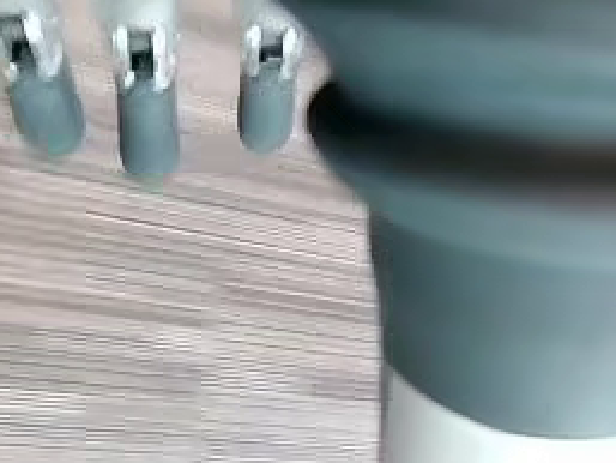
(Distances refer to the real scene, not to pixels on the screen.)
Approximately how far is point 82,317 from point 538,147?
0.516 metres

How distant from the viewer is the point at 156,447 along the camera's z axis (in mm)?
552

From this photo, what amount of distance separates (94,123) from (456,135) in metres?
0.534

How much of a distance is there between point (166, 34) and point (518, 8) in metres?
0.116

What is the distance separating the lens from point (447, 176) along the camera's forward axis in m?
0.058

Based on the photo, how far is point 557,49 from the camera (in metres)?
0.052

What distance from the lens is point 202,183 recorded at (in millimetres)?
589

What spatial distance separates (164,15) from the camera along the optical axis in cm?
14.8

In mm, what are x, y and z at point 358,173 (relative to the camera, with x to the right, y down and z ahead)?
(4, -5, 63)

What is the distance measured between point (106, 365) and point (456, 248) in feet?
1.690

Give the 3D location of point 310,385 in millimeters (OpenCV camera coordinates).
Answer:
(1, 132, 614)

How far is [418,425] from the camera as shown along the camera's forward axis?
7.4cm

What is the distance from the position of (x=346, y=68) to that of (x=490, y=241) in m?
0.018

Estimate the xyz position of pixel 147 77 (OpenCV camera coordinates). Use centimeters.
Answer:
(-3.8, -3.5, 17.0)

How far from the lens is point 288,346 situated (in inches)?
23.90

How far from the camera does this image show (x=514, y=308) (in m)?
0.062

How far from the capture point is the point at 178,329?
0.565 metres
